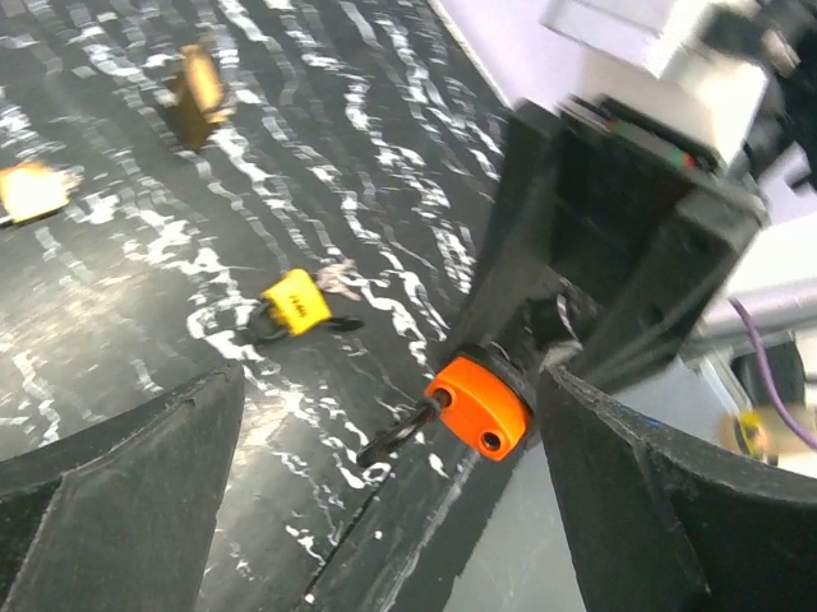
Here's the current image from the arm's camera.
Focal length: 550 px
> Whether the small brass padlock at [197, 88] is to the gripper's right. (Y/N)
N
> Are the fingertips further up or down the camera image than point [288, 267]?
down
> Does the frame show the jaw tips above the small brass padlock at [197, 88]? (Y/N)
N
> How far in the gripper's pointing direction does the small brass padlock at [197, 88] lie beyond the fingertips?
12.7 in
